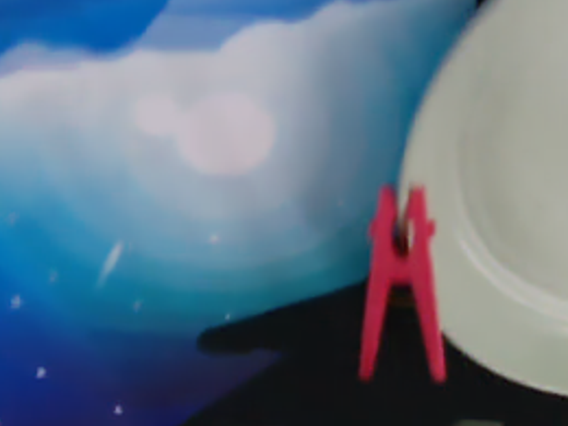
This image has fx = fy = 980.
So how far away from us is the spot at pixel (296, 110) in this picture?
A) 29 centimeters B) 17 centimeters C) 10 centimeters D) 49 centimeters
A

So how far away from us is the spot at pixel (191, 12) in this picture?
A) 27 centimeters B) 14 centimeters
A

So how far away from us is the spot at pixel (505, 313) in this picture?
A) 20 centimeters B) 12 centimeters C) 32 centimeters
C

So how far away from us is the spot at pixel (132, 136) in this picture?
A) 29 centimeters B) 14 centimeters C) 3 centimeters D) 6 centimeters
A

